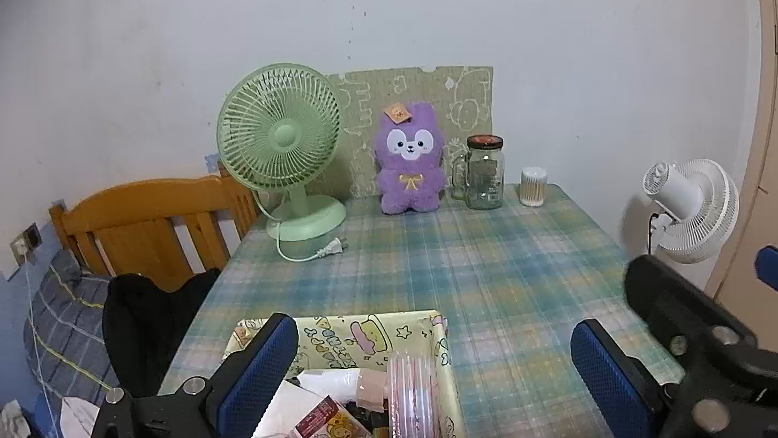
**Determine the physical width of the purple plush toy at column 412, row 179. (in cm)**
about 12.7 cm

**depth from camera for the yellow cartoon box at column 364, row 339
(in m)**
about 0.285 m

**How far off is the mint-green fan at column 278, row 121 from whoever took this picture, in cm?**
about 44.7 cm

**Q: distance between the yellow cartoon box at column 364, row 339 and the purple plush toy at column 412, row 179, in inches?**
about 15.6 in

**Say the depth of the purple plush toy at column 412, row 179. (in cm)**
about 63.3 cm

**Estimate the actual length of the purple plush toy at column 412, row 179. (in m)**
about 0.181 m

